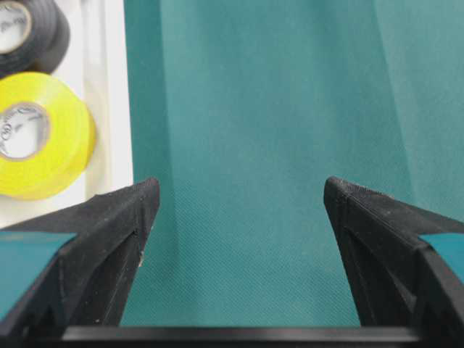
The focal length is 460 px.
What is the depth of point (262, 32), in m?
0.296
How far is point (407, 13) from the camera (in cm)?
28.8
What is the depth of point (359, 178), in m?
0.261
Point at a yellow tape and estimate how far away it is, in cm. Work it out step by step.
Position in the image: (61, 133)
Endpoints: (47, 75), (47, 196)
Apparent size = 196 - 75 = 121 px
True size: about 7.3 cm
Depth = focal length * true size / apparent size = 460 * 7.3 / 121 = 27.8 cm
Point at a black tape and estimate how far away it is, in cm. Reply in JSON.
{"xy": [40, 54], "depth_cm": 28.4}
